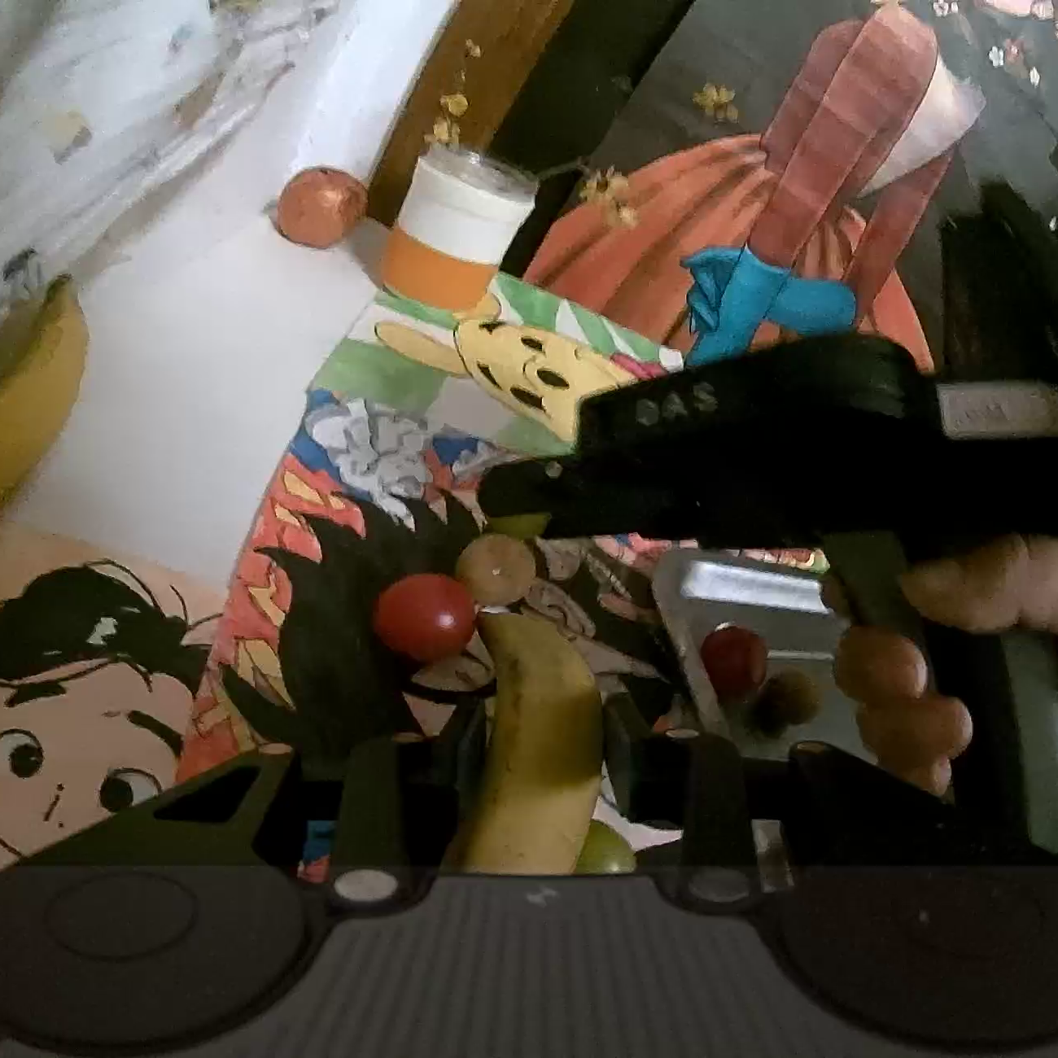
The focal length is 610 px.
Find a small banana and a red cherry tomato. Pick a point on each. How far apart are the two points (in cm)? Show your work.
Small banana: at (535, 806), depth ≈ 11.3 cm
Red cherry tomato: at (426, 611), depth ≈ 18.1 cm
Difference across the image ≈ 4.8 cm
Depth difference = 18.1 − 11.3 = 6.8 cm
Straight-line distance = √(difference across the image² + depth difference²) = √(4.8² + 6.8²) = 8.3 cm
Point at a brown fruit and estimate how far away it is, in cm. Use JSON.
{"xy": [322, 203], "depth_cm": 33.9}
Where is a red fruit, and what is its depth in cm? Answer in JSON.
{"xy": [733, 655], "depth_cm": 24.1}
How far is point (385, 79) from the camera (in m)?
0.34
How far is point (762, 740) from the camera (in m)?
0.24
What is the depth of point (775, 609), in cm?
31.3
